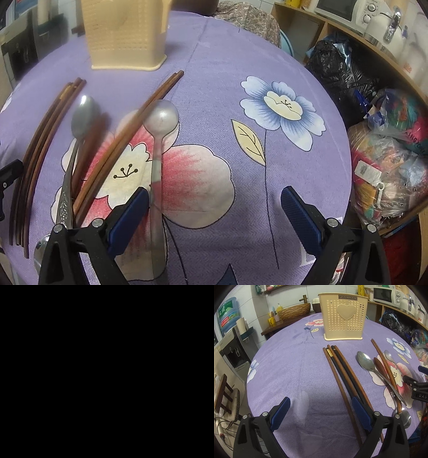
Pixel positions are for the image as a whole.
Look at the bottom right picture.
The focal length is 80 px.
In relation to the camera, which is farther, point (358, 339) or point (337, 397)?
point (358, 339)

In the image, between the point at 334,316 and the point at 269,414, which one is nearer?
the point at 269,414

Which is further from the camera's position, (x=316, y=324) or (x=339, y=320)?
(x=316, y=324)

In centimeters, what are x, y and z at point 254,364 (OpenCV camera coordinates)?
(-24.2, -3.5, 22.0)

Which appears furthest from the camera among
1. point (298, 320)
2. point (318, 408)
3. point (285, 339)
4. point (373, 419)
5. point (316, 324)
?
point (298, 320)

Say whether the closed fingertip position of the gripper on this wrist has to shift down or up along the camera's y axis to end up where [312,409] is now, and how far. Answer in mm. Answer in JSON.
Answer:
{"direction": "down", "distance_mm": 22}

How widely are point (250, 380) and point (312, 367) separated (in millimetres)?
189

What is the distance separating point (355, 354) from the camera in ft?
0.640

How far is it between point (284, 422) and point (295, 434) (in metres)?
0.027

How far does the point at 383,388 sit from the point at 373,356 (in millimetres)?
97

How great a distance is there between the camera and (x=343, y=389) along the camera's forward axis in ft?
0.453

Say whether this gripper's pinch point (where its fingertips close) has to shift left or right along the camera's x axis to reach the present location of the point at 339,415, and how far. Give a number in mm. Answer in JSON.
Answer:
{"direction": "right", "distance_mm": 27}

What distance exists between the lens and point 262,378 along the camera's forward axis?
174 millimetres

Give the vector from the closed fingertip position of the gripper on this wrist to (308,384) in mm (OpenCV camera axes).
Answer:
(-24, -15, 21)

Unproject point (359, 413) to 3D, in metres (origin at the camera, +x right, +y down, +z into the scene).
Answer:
(0.047, 0.048, 0.084)

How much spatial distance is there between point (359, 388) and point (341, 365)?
0.061m

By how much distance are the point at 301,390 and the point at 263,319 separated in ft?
3.540

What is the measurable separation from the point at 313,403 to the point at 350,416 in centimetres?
6.2

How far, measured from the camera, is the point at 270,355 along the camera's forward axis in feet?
0.766

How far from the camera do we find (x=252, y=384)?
0.164m

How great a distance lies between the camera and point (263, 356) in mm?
240

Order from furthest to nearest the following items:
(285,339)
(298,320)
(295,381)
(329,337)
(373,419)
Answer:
1. (298,320)
2. (285,339)
3. (329,337)
4. (295,381)
5. (373,419)

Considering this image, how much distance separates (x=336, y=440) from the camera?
8.6 centimetres

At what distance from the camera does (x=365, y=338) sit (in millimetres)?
248

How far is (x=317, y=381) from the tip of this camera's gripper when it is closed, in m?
0.032

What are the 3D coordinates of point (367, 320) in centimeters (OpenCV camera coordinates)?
(32.7, -38.6, 41.9)

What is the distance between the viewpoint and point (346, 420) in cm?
10.4
